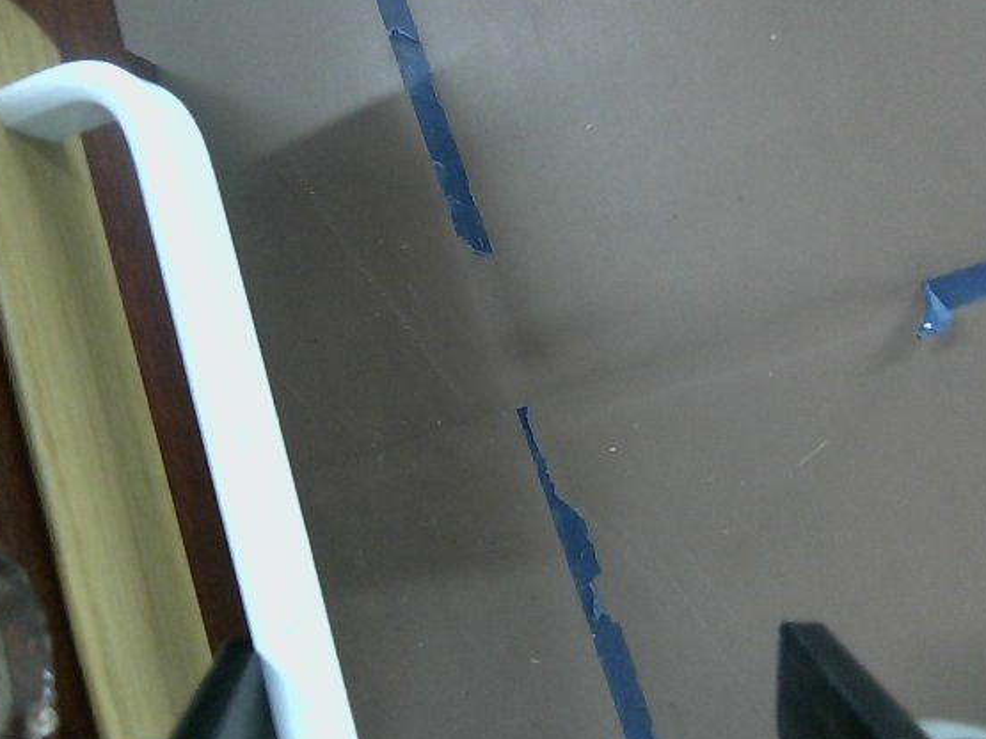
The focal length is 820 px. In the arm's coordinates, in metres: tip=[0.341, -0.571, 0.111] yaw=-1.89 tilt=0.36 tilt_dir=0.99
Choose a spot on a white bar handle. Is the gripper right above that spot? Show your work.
White bar handle: pixel (228, 421)
Where the gripper would land: (617, 529)
Gap right in the picture: about -0.039 m
Gap up in the picture: about 0.047 m
Picture right, in the arm's axes = (cos(yaw), sin(yaw)) = (cos(-1.89), sin(-1.89)) = (-0.314, -0.949)
Picture up, in the arm's axes = (-sin(yaw), cos(yaw)) = (0.949, -0.314)
Move = gap right * picture right + gap up * picture up = -0.039 * (-0.314, -0.949) + 0.047 * (0.949, -0.314) = (0.057, 0.022) m
Target = tip + move = (0.341, -0.571) + (0.057, 0.022) = (0.398, -0.549) m
Distance to move = sqrt(0.057^2 + 0.022^2) = 0.061 m
Lined up (within 0.02 m)? 0.061 >= 0.02, so no
